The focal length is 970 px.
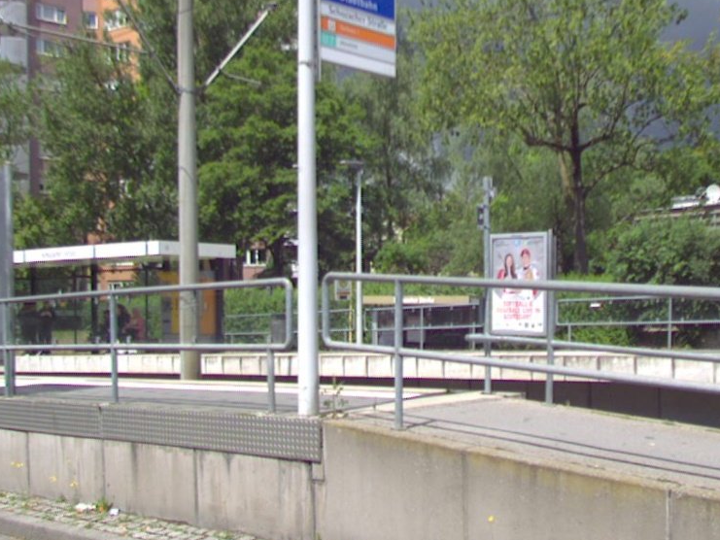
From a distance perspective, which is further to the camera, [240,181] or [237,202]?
[237,202]

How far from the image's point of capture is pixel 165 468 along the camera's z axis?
23.1 feet

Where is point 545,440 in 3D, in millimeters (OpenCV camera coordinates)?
(1059, 943, 5456)

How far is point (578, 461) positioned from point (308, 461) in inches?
72.4

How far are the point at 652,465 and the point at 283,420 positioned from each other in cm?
246

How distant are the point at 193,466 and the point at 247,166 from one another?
39694mm

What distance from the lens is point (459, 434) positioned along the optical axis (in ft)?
18.3

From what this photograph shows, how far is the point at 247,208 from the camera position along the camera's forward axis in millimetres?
45288

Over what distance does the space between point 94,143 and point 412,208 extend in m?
21.1

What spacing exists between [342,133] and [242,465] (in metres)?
43.4

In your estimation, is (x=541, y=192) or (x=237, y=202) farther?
(x=237, y=202)

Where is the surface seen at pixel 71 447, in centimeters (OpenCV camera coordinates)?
(-235, 141, 790)

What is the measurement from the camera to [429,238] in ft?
193

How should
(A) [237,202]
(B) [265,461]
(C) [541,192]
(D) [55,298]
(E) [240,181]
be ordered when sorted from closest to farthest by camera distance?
(B) [265,461], (D) [55,298], (C) [541,192], (E) [240,181], (A) [237,202]

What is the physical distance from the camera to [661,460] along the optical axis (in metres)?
4.95

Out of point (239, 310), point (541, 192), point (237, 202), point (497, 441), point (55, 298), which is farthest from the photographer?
point (237, 202)

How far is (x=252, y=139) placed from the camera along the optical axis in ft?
148

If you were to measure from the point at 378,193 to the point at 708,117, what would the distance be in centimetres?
2204

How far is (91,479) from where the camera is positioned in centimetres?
768

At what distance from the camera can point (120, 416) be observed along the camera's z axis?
741 cm

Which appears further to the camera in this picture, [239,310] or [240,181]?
[240,181]

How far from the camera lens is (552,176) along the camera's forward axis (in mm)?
41032

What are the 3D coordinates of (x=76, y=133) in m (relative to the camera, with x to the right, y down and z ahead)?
(-14.30, -6.63, 49.73)
